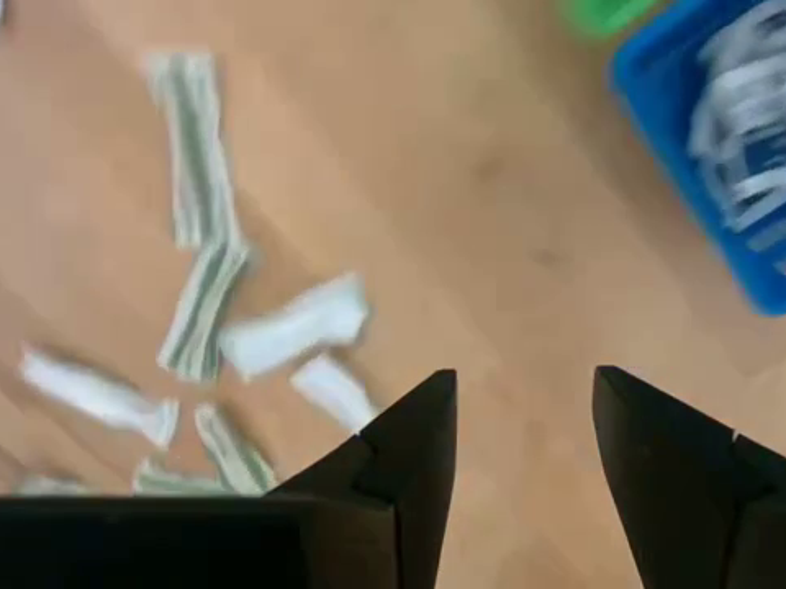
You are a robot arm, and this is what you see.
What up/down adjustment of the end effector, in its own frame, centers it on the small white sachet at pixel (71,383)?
3.6 inches down
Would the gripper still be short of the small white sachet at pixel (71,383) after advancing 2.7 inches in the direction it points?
yes
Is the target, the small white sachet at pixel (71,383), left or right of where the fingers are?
left
